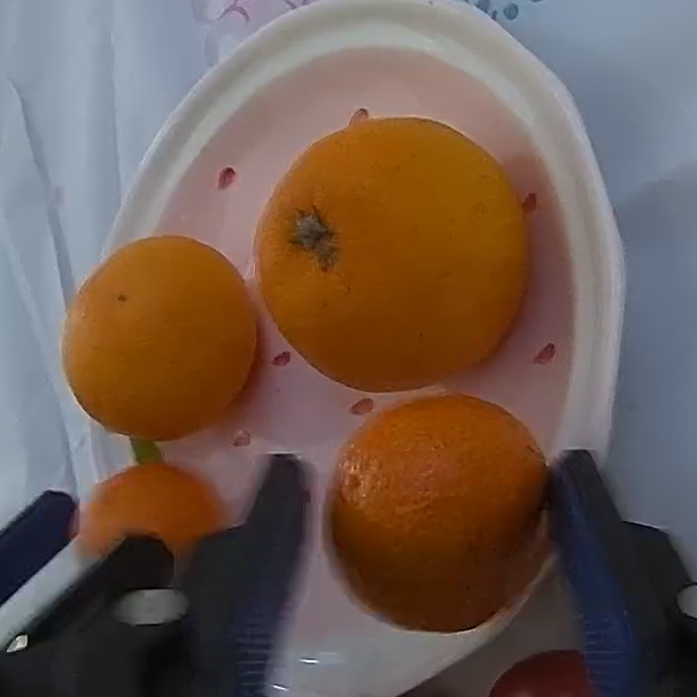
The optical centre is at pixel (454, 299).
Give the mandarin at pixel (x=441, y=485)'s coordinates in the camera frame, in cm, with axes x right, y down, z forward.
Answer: (0.2, 2.9, 10.6)
